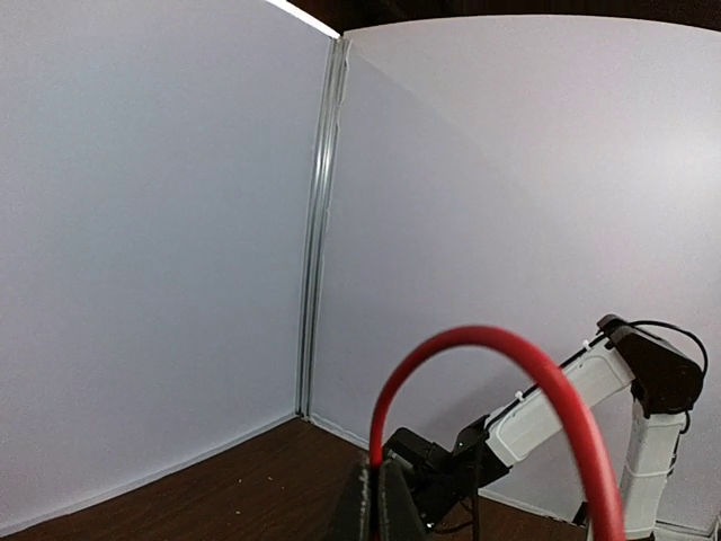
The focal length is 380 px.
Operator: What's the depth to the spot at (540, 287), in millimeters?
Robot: approximately 627 millimeters
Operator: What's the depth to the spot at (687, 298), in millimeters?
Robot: approximately 482 millimeters
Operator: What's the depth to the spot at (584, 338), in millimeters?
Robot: approximately 588 millimeters
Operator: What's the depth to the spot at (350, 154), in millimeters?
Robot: approximately 825 millimeters
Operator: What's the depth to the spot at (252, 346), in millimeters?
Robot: approximately 783 millimeters
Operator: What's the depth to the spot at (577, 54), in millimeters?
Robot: approximately 541 millimeters
